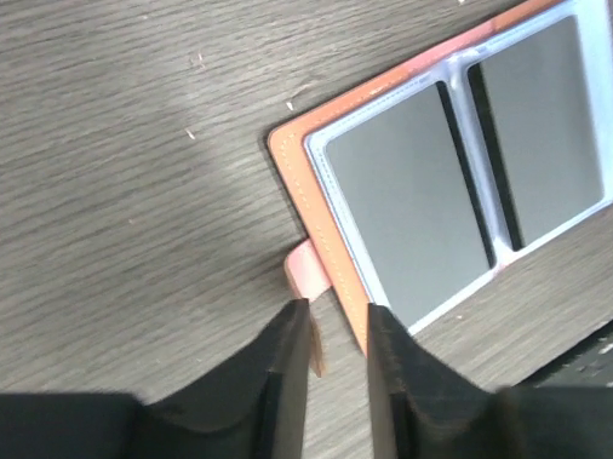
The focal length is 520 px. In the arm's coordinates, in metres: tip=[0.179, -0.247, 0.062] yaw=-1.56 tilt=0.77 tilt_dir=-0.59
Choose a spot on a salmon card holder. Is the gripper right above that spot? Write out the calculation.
Salmon card holder: pixel (460, 156)
Spot straight below the gripper: (272, 269)
Offset right in the image ≈ 0.076 m
Offset up in the image ≈ 0.038 m
Image right, in the arm's axes = (cos(yaw), sin(yaw)) = (cos(-1.56), sin(-1.56)) = (0.011, -1.000)
Image up, in the arm's axes = (-sin(yaw), cos(yaw)) = (1.000, 0.011)
Move = offset right × image right + offset up × image up = 0.076 × (0.011, -1.000) + 0.038 × (1.000, 0.011) = (0.039, -0.076) m
New position = tip + move = (0.179, -0.247) + (0.039, -0.076) = (0.218, -0.323) m
Length of the move = √(0.039² + (-0.076)²) = 0.085 m
Lined up (within 0.02 m)? 0.085 ≥ 0.02, so no
